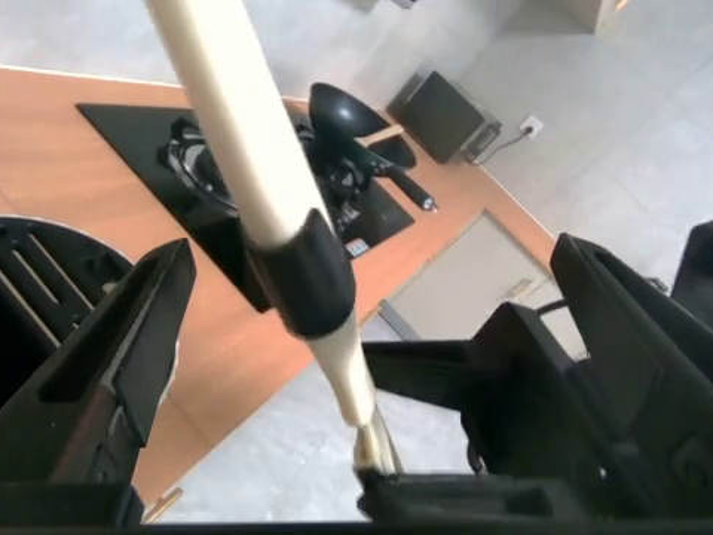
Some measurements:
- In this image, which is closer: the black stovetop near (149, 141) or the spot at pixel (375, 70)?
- Closer: the black stovetop near (149, 141)
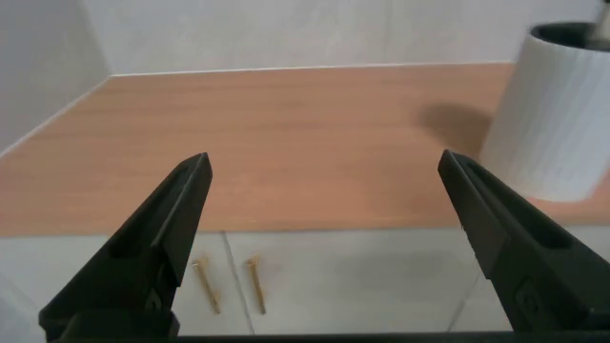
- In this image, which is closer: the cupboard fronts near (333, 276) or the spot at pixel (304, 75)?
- Closer: the cupboard fronts near (333, 276)
